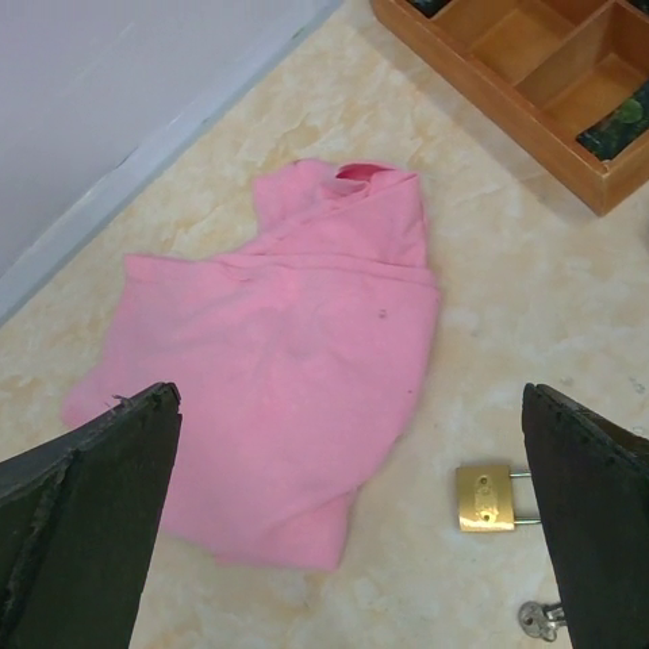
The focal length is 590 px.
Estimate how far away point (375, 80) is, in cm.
46.7
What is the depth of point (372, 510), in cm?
36.6
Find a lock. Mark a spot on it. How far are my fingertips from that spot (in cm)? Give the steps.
Where the fingertips would meet: at (350, 400), depth ≈ 14.9 cm
Lock: at (486, 506), depth ≈ 33.1 cm
Forward = object depth - fingertip depth = 33.1 - 14.9 = 18.2 cm
Right of the fingertips ≈ 7.7 cm
Down from the fingertips ≈ 8.4 cm
Straight-line distance = √(forward² + right² + down²) = √(18.2² + 7.7² + 8.4²) = 21.5 cm
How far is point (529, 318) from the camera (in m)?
0.365
